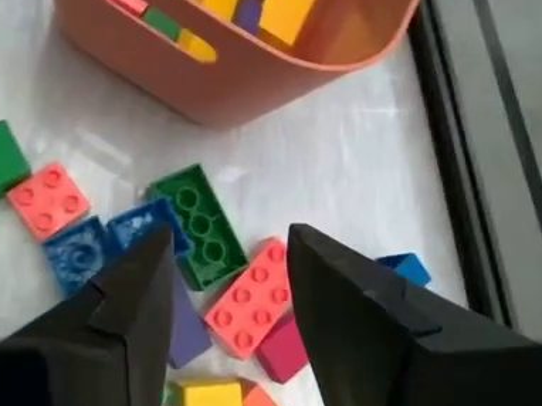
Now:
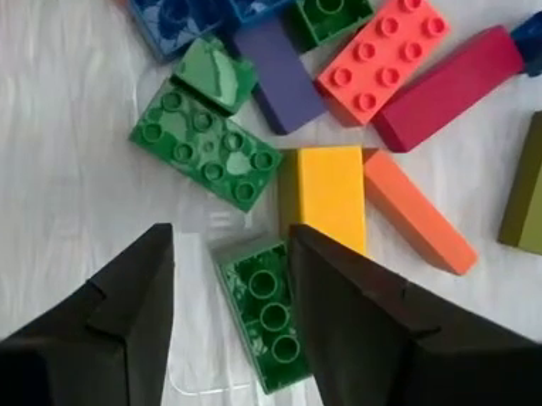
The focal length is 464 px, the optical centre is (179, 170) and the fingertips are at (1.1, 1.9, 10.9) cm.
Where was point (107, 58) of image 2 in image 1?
[16, 288]
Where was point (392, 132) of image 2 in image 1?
[269, 364]
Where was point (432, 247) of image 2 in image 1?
out of view
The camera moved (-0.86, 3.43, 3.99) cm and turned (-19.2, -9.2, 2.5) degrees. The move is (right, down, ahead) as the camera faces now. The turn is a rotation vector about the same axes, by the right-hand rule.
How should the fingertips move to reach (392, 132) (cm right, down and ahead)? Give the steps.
Same point in image 1: (269, 364)
Lens distortion: small
Without the rotation = (269, 364) rotated by (19.2, 9.2, -2.5) degrees = (345, 197)
Disparity in y = 197 - 132 = 65 px
Pixels from centre = 197 - 170 = 27 px
Depth = (focal length * move down - pixels from centre * move ahead) / disparity = (464 * 3.43 - 27 * 3.99) / 65 = (1591.52 - 107.73) / 65 = 1483.79 / 65 = 22.8 cm
Right of the camera = (x - centre x) * depth / focal length = (392 - 179) * 22.8 / 464 = 10.5 cm
Down from the camera = (y - centre y) * depth / focal length = (132 - 170) * 22.8 / 464 = -1.9 cm
From the fingertips = (right, down, depth) - fingertips = (10.5, -1.9, 22.8) - (1.1, 1.9, 10.9) = (9.4, -3.8, 11.9) cm
Between the fingers? no
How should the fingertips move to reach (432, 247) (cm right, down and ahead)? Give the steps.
Same point in image 1: out of view, so can't triangulate
Estimated depth ~ 21.4 cm
Right of the camera = (x - centre x) * depth / focal length = (432 - 179) * 21.4 / 464 = 11.7 cm
Down from the camera = (y - centre y) * depth / focal length = (247 - 170) * 21.4 / 464 = 3.6 cm
From the fingertips = (right, down, depth) - fingertips = (11.7, 3.6, 21.4) - (1.1, 1.9, 10.9) = (10.6, 1.7, 10.5) cm
Between the fingers? no
